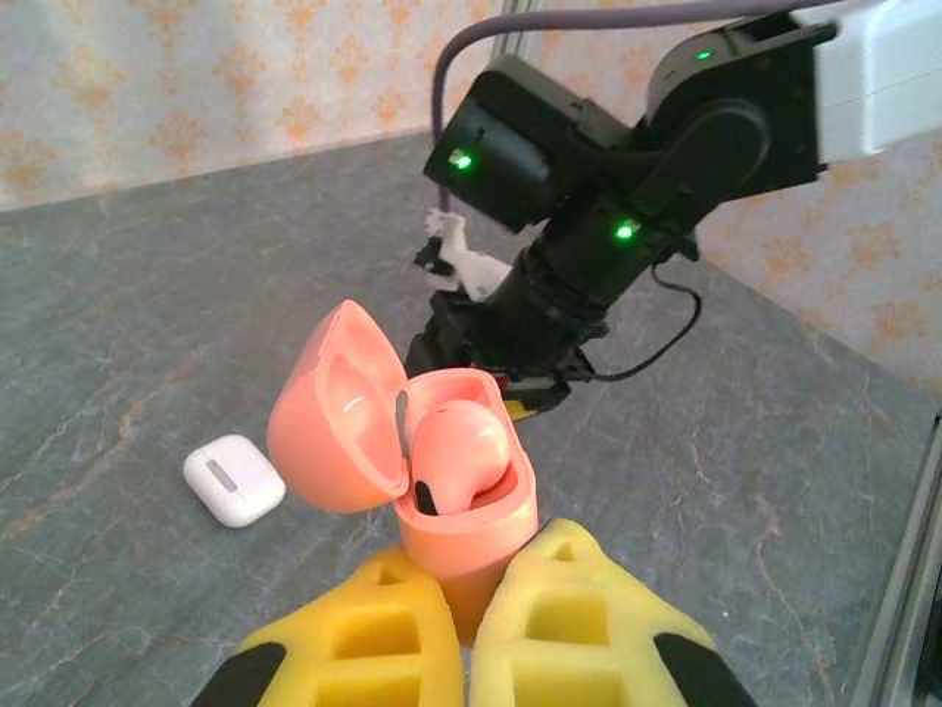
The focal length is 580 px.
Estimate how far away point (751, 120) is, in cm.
22.0
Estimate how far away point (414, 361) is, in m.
0.355
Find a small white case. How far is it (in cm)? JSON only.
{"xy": [227, 472], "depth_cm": 34.5}
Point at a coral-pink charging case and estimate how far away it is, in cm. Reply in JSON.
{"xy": [334, 448], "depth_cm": 7.2}
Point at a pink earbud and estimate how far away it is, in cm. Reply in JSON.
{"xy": [459, 441], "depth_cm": 8.3}
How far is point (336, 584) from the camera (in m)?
0.333
